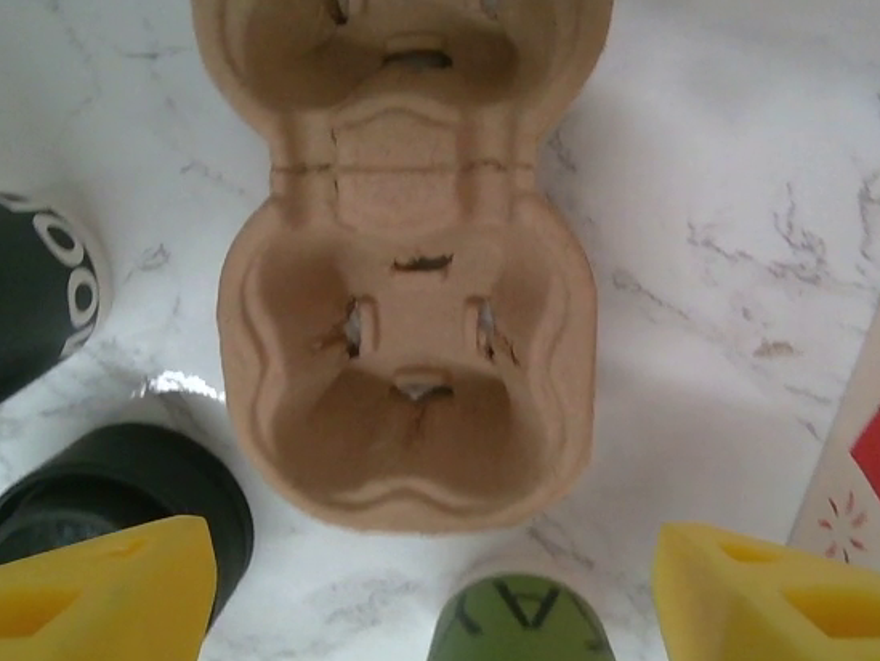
[request] If I want to set a napkin beside the brown pulp cup carrier at (x=409, y=294) on the side away from the black lid at (x=125, y=477), which side of the brown pulp cup carrier at (x=409, y=294) is that in the image, right or left?
[reply] Right.
[request] After a quarter turn clockwise of the image, which of the brown pulp cup carrier at (x=409, y=294) or the black lid at (x=125, y=477) lies closer to the left edge?
[reply] The black lid.
[request] Laying a cloth over one half of the frame, right or left, which half leaves the black lid at (x=125, y=477) covered?
[reply] Left.
